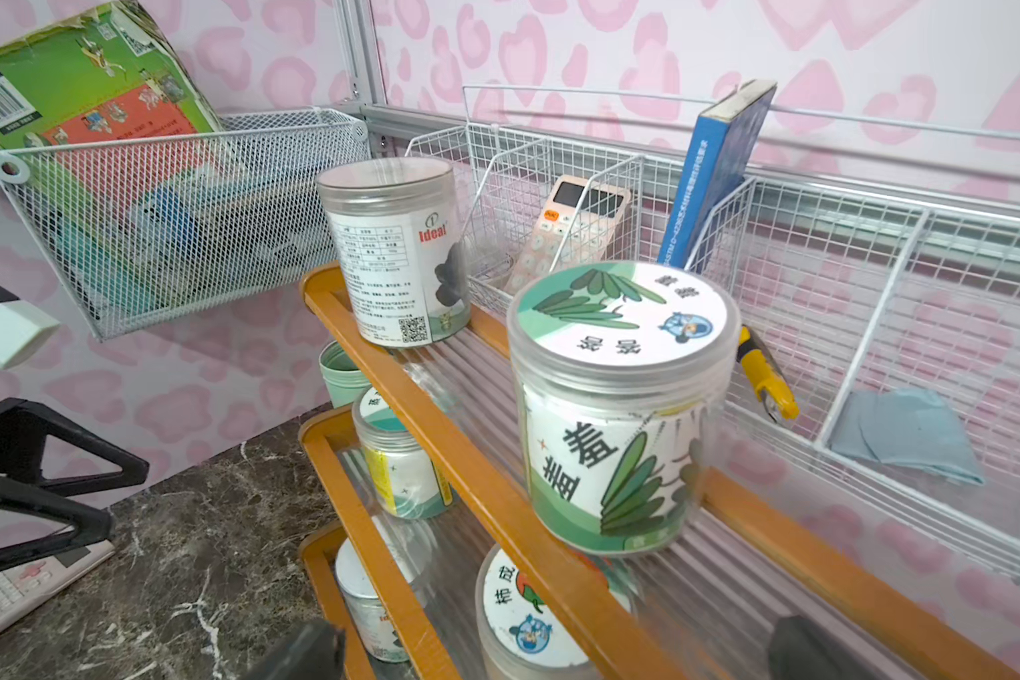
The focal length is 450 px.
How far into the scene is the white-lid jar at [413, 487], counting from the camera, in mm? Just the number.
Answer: 356
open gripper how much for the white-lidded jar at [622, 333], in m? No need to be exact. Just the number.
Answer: 0.07
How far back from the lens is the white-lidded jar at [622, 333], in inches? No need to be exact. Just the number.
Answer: 6
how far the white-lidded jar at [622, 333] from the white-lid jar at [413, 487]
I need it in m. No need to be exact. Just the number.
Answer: 0.26
